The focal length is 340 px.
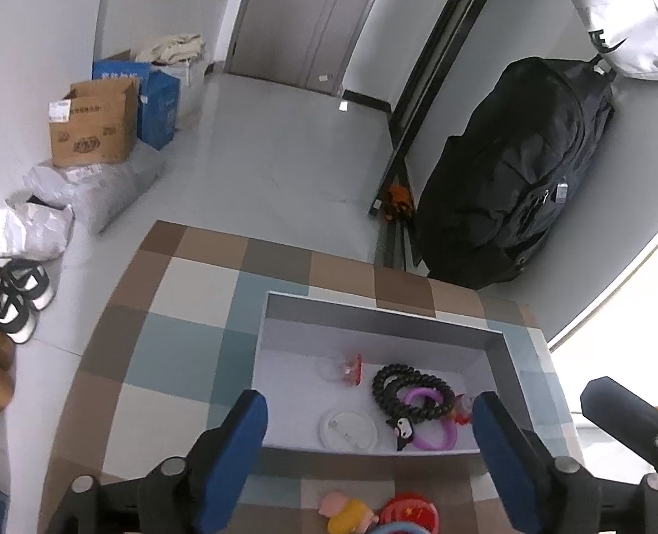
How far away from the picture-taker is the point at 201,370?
216 mm

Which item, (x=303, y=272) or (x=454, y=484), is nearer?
(x=454, y=484)

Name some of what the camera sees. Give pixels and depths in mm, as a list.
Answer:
- checkered tabletop (185, 311): 247 mm

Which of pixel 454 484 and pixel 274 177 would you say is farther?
pixel 274 177

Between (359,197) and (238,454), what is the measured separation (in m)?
1.25

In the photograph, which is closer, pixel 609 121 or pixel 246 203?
pixel 609 121

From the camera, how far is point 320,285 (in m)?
0.31

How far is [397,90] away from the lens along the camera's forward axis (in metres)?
2.15

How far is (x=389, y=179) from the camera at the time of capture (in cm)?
110.9

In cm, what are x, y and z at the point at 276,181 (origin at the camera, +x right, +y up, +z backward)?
(-19.3, 31.0, -121.0)

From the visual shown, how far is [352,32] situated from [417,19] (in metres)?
0.44

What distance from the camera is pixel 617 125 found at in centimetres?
34.9

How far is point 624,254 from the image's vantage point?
32.6cm

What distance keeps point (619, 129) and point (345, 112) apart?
73.21 inches

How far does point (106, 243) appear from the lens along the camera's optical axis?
0.80 meters

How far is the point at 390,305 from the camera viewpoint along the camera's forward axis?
313 mm

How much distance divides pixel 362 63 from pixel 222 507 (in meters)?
2.47

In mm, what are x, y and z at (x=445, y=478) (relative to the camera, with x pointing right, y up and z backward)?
(80, -148, -198)
